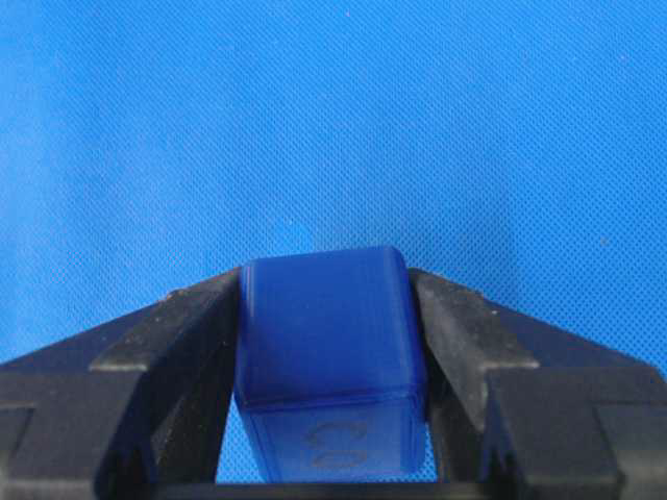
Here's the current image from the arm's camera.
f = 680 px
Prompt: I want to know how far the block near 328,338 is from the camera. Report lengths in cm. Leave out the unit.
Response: 13.5

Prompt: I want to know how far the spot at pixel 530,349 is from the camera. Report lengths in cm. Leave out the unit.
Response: 9.6

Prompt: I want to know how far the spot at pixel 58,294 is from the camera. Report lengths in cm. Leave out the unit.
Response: 21.9

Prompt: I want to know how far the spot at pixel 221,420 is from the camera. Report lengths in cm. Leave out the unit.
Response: 13.6

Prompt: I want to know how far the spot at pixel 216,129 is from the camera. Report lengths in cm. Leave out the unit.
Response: 22.4

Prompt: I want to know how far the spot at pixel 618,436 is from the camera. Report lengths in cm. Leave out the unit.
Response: 7.8

